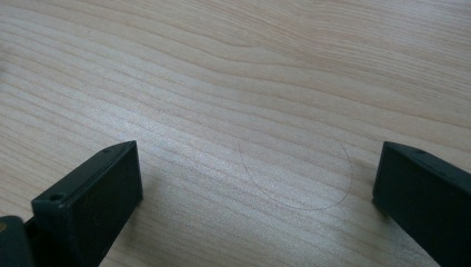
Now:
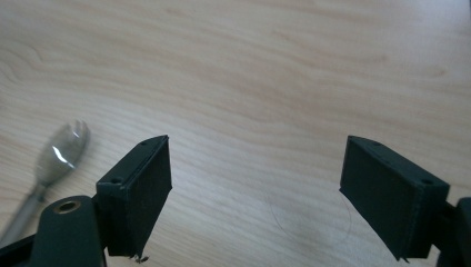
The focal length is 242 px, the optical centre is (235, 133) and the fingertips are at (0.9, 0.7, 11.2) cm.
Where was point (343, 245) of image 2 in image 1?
[338, 207]
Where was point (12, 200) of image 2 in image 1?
out of view
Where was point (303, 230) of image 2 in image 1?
[284, 188]
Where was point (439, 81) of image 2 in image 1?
out of view
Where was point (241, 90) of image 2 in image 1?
[211, 6]
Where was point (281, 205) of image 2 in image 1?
[255, 153]
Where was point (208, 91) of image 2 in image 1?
[165, 7]
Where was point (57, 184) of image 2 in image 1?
out of view
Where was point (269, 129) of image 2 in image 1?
[245, 56]
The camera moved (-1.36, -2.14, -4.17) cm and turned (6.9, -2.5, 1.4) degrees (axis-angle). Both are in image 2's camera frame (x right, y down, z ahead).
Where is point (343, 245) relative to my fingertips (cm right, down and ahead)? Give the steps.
Same point in image 1: (338, 207)
Lens distortion: small
Corrected for the turn = (338, 207) rotated by (-6.9, 2.5, -1.4) degrees = (358, 239)
Parallax in x = 358 - 343 = 15 px
Pixels from centre = 358 - 235 = 123 px
Depth = (focal length * move right - pixels from centre * move ahead) / parallax = (242 * (-1.36) - 123 * (-4.17)) / 15 = (-329.12 - (-512.91)) / 15 = 183.79 / 15 = 12.3 cm
Right of the camera = (x - centre x) * depth / focal length = (343 - 235) * 12.3 / 242 = 5.5 cm
Down from the camera = (y - centre y) * depth / focal length = (245 - 133) * 12.3 / 242 = 5.7 cm
From the fingertips = (right, down, depth) - fingertips = (5.5, 5.7, 12.3) - (0.9, 0.7, 11.2) = (4.6, 5.0, 1.1) cm
Between the fingers? no
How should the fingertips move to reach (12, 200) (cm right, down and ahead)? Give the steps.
Same point in image 1: out of view, so can't triangulate
Estimated depth ≈ 15.3 cm
Right of the camera = (x - centre x) * depth / focal length = (12 - 235) * 15.3 / 242 = -14.1 cm
Down from the camera = (y - centre y) * depth / focal length = (200 - 133) * 15.3 / 242 = 4.2 cm
From the fingertips = (right, down, depth) - fingertips = (-14.1, 4.2, 15.3) - (0.9, 0.7, 11.2) = (-15.0, 3.5, 4.1) cm
Between the fingers? no
